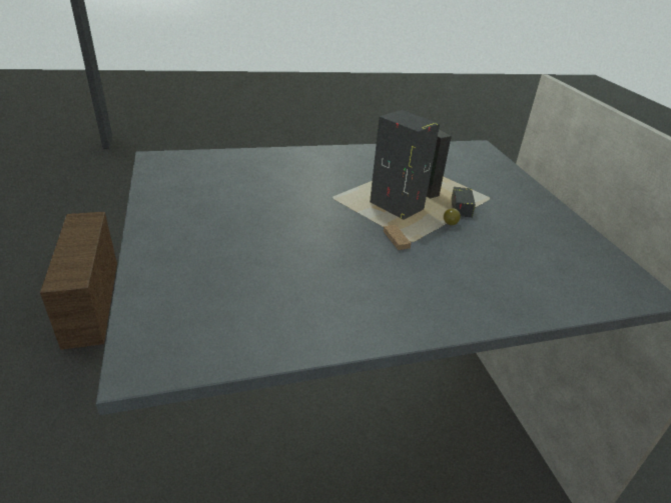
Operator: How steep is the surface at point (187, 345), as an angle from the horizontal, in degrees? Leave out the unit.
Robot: 0
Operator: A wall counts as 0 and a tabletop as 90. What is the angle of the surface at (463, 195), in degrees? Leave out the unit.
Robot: 90
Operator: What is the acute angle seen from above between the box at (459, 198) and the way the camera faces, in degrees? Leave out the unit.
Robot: 4
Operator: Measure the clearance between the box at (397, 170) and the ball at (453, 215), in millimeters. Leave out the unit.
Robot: 62
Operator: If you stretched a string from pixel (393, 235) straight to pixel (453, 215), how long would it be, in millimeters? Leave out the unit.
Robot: 161
